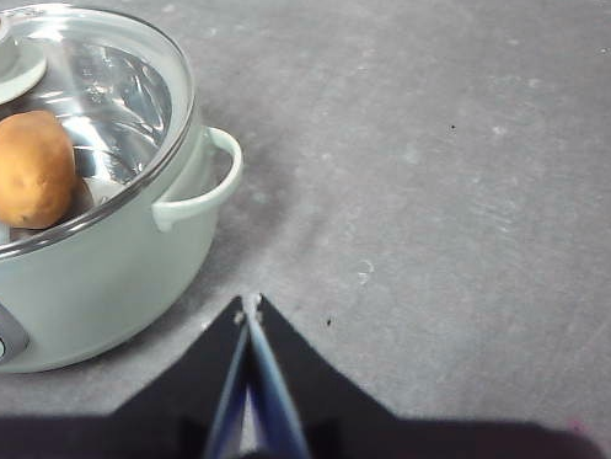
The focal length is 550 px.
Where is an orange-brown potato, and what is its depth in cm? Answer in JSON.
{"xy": [25, 166], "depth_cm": 36.1}
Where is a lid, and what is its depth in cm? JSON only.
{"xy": [114, 81], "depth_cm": 41.5}
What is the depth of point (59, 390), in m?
0.37
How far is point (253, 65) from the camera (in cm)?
59.4
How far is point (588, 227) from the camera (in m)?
0.42
